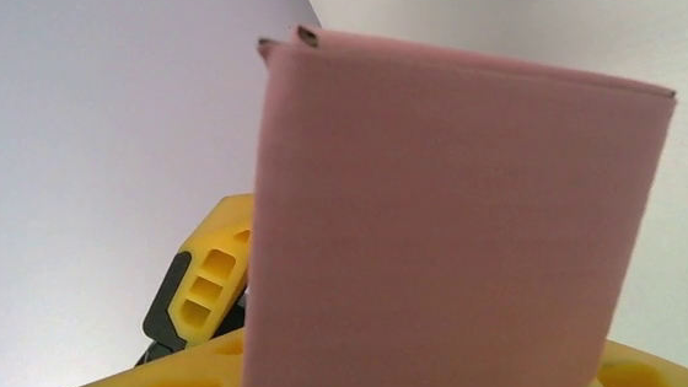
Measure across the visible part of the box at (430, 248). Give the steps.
Real size ≈ 4.6 cm
Opposite edges: (253, 238), (629, 260)
Apparent size = sqrt((629 - 253)^2 + (260 - 238)^2) = 377 px
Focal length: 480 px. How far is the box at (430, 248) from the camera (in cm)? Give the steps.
Depth = focal length * real size / apparent size = 480 * 4.6 / 377 = 5.9 cm
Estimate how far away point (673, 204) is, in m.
0.211
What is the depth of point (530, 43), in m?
0.254
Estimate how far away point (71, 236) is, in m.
0.697
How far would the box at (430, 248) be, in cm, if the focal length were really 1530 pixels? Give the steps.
Depth = focal length * real size / apparent size = 1530 * 4.6 / 377 = 18.7 cm
